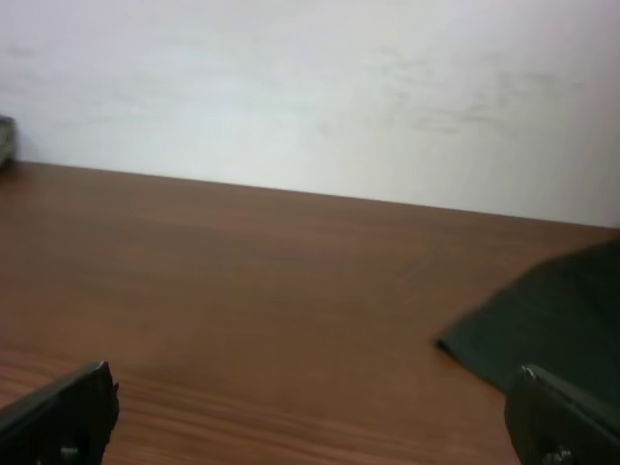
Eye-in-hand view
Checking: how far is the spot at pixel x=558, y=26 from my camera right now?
about 19.0 inches
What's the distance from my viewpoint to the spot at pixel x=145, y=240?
about 19.2 inches
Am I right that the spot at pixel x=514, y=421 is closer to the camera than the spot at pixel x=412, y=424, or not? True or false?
true
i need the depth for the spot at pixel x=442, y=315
about 15.4 inches
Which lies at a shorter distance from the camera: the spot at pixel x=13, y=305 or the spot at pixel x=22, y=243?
the spot at pixel x=13, y=305
